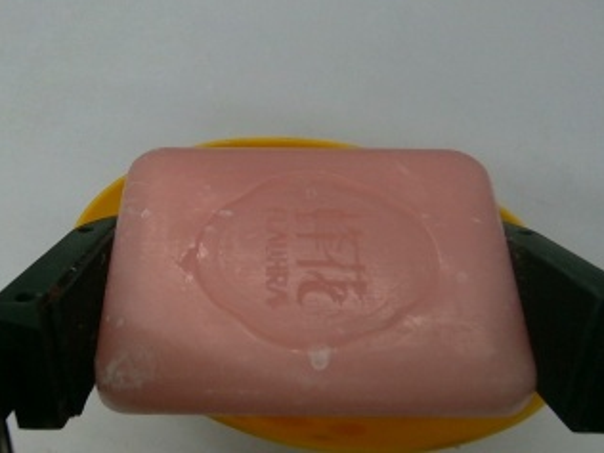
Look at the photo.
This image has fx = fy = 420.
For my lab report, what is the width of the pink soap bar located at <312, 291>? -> about 0.048 m
